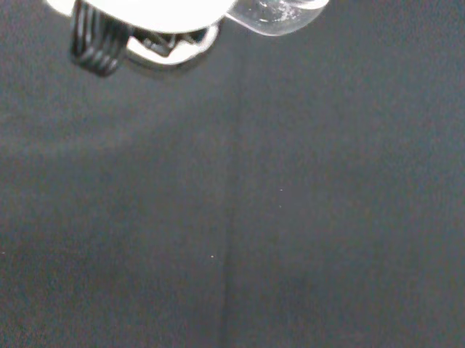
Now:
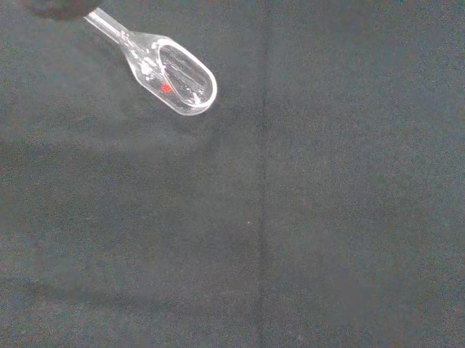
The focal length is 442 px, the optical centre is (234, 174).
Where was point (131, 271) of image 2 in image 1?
[54, 325]
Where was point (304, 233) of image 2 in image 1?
[277, 270]
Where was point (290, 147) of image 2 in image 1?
[266, 160]
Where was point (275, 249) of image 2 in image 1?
[241, 291]
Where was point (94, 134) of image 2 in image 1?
[15, 138]
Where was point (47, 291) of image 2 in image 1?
out of view
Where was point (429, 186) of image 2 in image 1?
[421, 211]
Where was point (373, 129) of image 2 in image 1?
[362, 140]
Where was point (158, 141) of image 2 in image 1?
[102, 149]
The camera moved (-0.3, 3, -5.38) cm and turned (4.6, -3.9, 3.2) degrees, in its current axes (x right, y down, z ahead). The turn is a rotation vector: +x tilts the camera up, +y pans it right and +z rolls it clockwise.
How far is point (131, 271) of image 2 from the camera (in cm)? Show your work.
In image 1: (54, 325)
Lens distortion: small
With the camera's turn undone = (54, 325) rotated by (-4.6, 3.9, -3.2) degrees = (93, 371)
Parallax in y = 371 - 271 = 100 px
Pixels from centre = 371 - 174 = 197 px
Depth = (focal length * move down - pixels from centre * move ahead) / parallax = (442 * 3 - 197 * (-5.38)) / 100 = (1326 - (-1059.86)) / 100 = 2385.86 / 100 = 23.9 cm
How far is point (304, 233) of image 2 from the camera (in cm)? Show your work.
In image 1: (277, 270)
Lens distortion: small
With the camera's turn undone = (277, 270) rotated by (-4.6, 3.9, -3.2) degrees = (315, 306)
Parallax in y = 306 - 233 = 73 px
Pixels from centre = 306 - 174 = 132 px
Depth = (focal length * move down - pixels from centre * move ahead) / parallax = (442 * 3 - 132 * (-5.38)) / 73 = (1326 - (-710.16)) / 73 = 2036.16 / 73 = 27.9 cm
